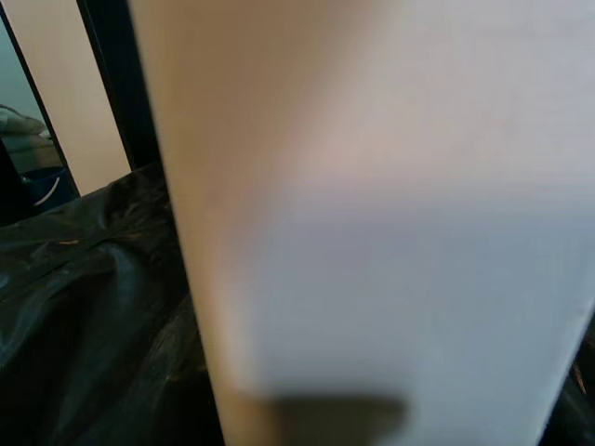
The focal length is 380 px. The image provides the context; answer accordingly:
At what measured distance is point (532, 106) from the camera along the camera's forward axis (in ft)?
0.14

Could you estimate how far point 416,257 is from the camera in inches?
1.94

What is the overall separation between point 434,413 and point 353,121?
0.196 ft

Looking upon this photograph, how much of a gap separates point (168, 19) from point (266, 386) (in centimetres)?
5.9

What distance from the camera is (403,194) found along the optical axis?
4.9 centimetres

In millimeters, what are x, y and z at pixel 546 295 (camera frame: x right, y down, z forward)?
(34, 11, 52)

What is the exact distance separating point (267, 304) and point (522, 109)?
4.2cm

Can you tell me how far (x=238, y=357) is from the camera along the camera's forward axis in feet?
0.21

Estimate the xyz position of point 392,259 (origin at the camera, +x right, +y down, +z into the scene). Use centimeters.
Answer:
(1.2, 0.6, 4.8)

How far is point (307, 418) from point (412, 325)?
0.03 m

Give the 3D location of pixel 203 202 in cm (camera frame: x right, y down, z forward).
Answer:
(-1.2, -0.2, 4.6)

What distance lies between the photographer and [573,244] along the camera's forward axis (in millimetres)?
43

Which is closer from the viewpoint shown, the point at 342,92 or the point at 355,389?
the point at 342,92

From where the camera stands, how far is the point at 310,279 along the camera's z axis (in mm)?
49

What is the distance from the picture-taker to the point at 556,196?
0.131 ft

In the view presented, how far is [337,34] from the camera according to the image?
0.135 ft

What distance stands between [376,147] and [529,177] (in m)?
0.02

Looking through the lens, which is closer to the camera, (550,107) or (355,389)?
(550,107)

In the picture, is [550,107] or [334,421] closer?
[550,107]

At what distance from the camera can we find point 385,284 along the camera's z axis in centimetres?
4.9

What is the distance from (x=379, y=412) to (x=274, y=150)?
2.14 inches
